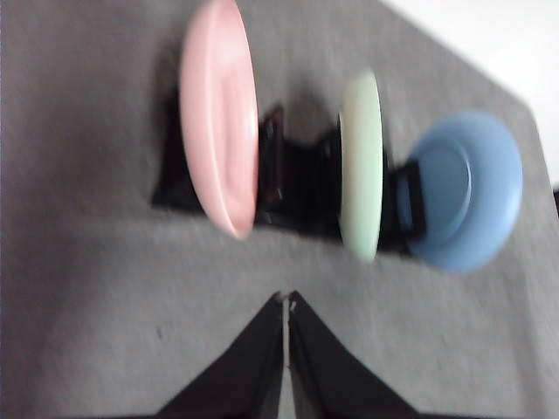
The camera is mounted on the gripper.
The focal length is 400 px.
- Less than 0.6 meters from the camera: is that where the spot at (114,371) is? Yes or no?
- Yes.
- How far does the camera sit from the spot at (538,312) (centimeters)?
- 73.7 centimeters.
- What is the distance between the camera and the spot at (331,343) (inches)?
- 3.5 inches.
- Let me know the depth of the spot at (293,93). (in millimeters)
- 526 millimeters.
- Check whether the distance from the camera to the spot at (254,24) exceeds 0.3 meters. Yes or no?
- Yes.
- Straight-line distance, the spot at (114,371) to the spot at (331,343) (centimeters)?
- 28.3 centimeters.
